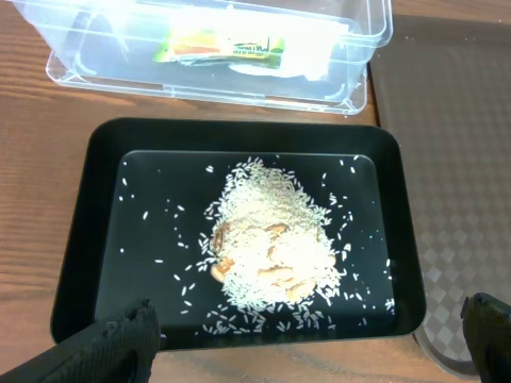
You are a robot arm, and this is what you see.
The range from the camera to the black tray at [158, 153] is 32.7 centimeters.
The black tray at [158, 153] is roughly 18.9 centimeters across.
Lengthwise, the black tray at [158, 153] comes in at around 27.1 centimeters.
